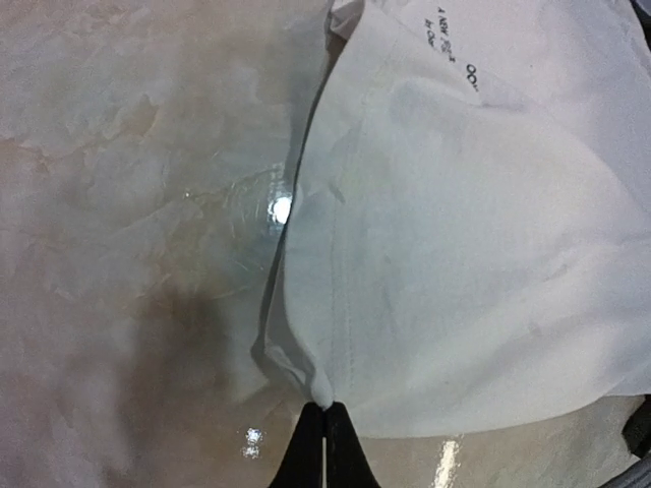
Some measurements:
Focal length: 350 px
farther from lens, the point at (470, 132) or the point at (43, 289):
point at (470, 132)
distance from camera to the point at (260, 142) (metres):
0.147
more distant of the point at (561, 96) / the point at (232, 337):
point at (561, 96)
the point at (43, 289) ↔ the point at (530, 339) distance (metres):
0.247
